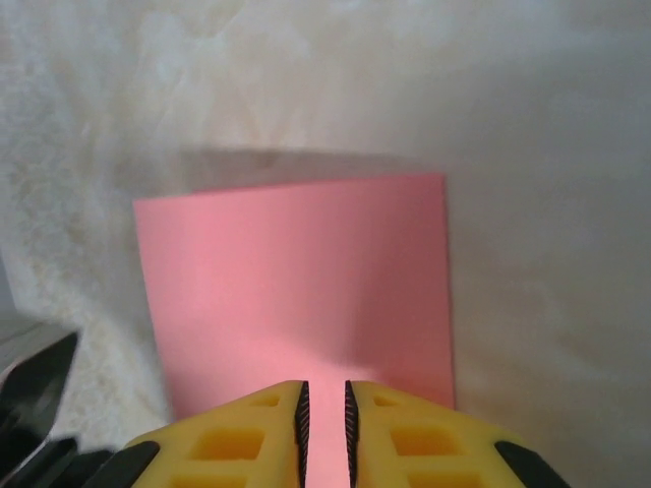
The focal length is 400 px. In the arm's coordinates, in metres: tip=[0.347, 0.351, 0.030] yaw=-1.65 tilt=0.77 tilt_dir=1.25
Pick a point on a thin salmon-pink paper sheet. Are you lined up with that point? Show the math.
Thin salmon-pink paper sheet: pixel (315, 282)
Going straight down, the gripper lands at: (338, 392)
Error right in the image ≈ -0.007 m
Error up in the image ≈ 0.027 m
Image right, in the arm's axes = (cos(yaw), sin(yaw)) = (cos(-1.65), sin(-1.65)) = (-0.079, -0.997)
Image up, in the arm's axes = (-sin(yaw), cos(yaw)) = (0.997, -0.079)
Move = error right × image right + error up × image up = -0.007 × (-0.079, -0.997) + 0.027 × (0.997, -0.079) = (0.027, 0.005) m
Target = tip + move = (0.347, 0.351) + (0.027, 0.005) = (0.374, 0.356) m
Distance to move = √(0.027² + 0.005²) = 0.027 m
Lined up (within 0.02 m)? 0.027 ≥ 0.02, so no
